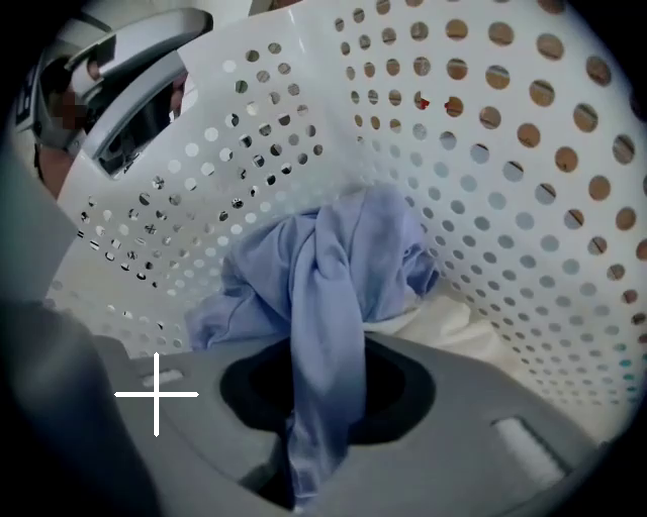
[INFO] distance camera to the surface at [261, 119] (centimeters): 7.9
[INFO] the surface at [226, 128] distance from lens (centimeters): 7.2
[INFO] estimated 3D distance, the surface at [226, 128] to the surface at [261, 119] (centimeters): 2.5
